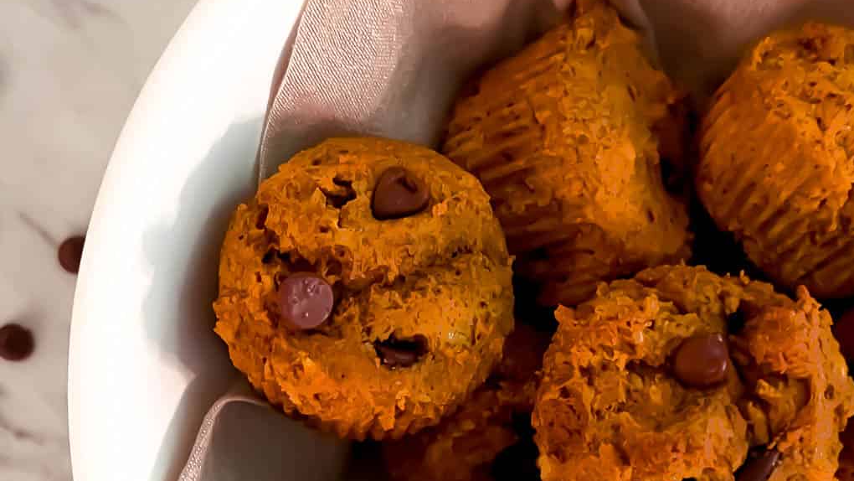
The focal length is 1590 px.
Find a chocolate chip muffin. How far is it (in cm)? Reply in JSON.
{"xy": [689, 414], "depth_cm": 30.4}
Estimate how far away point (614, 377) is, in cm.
30.7
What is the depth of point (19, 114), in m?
0.41
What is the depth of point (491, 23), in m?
0.35
